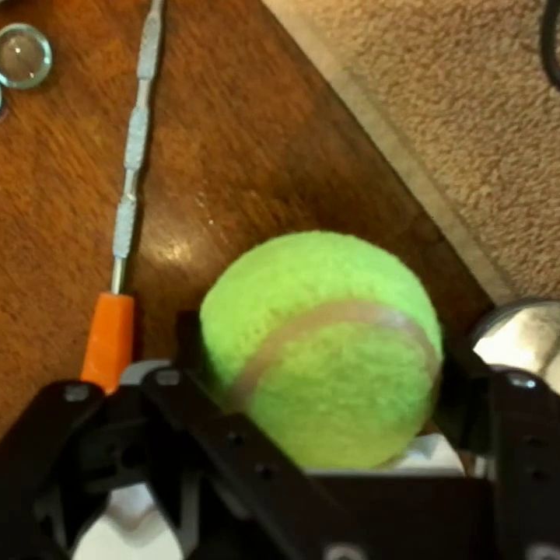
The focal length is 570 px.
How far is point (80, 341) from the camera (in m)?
0.188
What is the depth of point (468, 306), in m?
0.176
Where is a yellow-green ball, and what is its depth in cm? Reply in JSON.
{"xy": [338, 403], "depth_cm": 13.2}
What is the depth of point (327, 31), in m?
0.167
